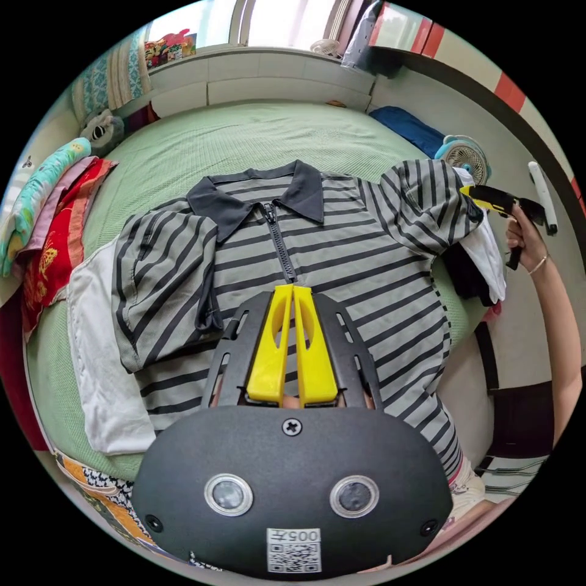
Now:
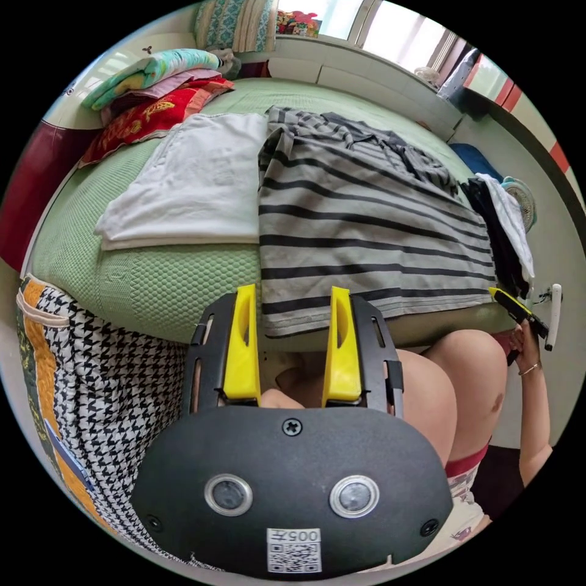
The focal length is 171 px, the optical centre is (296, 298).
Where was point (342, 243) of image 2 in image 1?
hidden
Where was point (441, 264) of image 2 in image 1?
hidden
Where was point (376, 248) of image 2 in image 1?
hidden
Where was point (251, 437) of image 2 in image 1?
on the gripper
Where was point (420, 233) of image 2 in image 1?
hidden
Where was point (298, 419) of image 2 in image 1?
on the gripper
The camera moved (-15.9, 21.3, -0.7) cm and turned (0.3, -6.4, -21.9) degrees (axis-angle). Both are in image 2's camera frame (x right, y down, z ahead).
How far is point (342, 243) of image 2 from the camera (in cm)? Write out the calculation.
Same point in image 1: hidden, so can't triangulate
Depth by eye: about 20.3 cm
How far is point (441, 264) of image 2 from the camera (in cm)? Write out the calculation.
Same point in image 1: hidden, so can't triangulate
Depth by eye: about 22.3 cm
